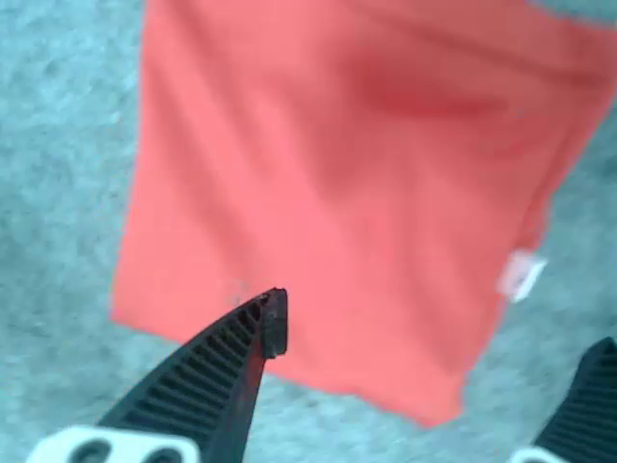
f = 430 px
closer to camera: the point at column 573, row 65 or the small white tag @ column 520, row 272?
The point at column 573, row 65

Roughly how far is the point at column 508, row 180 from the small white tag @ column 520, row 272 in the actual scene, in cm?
4.0 cm

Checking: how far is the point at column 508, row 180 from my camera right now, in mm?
173 mm

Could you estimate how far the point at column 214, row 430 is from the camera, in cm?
8.1 cm

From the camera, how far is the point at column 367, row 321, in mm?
197 mm

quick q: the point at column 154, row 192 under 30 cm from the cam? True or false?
True

